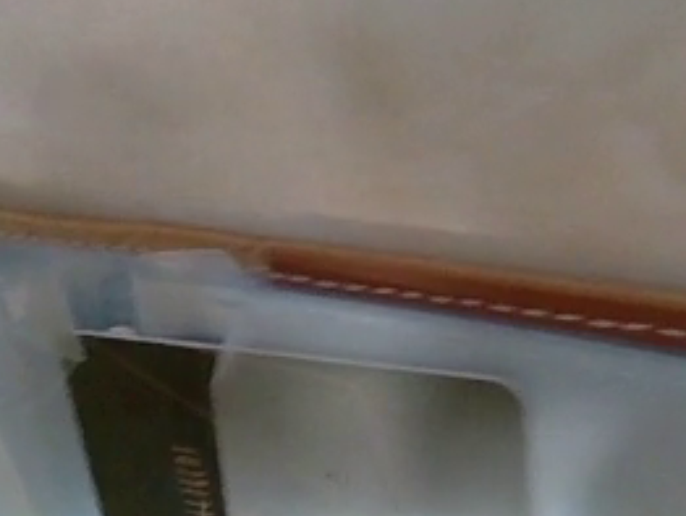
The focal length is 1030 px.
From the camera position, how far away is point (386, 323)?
0.10 meters

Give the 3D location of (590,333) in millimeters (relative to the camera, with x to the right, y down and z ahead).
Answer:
(22, 7, 91)

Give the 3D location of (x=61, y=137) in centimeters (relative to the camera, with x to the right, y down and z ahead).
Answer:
(-3.1, -1.3, 11.6)

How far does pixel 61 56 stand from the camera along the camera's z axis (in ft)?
0.37

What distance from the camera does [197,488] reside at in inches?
4.45

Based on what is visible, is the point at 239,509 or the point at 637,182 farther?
the point at 239,509

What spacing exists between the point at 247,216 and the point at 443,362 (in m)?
0.03

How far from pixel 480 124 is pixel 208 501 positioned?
52mm

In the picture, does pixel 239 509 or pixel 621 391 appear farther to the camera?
pixel 239 509

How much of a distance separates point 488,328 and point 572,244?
11 millimetres

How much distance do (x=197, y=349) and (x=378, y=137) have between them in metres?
0.03

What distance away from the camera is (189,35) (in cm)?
10.3

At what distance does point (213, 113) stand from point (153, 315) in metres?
0.02

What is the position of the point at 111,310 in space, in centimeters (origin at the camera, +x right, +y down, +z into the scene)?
(-2.5, 0.6, 11.0)

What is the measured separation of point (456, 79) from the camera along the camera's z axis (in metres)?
0.09

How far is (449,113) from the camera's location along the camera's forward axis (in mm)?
93

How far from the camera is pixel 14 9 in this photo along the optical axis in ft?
0.37

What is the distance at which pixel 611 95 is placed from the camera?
86 millimetres

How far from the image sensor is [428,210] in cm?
9.8

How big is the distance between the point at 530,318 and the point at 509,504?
0.02 meters
